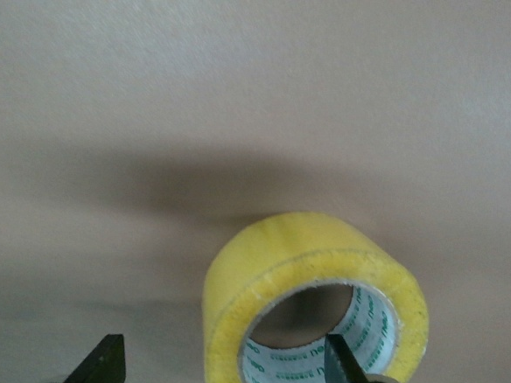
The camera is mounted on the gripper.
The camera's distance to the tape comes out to 14.7 centimeters.
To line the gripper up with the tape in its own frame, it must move 4.6 centimeters up.
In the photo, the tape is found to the right of the gripper.
